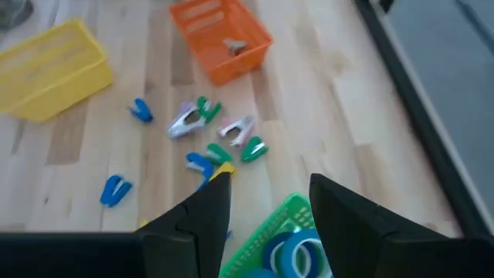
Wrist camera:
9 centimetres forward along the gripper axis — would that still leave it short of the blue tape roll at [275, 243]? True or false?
true
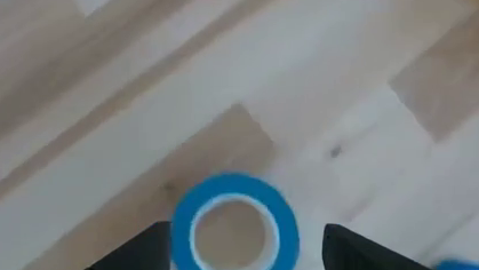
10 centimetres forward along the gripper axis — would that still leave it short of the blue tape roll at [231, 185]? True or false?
false
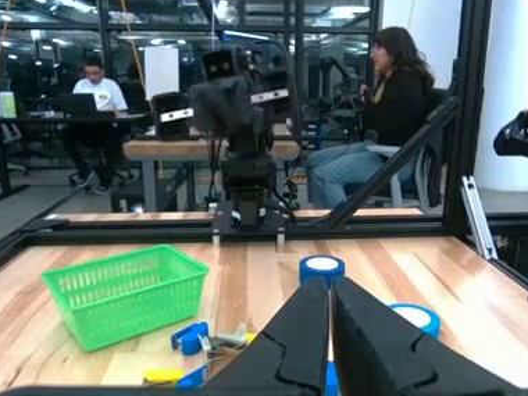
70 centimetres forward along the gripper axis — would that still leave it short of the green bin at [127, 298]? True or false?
false
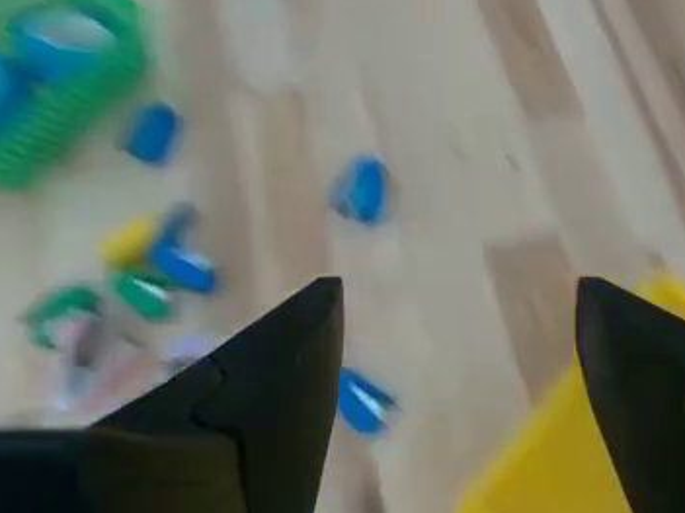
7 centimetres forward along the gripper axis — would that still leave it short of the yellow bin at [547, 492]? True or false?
true
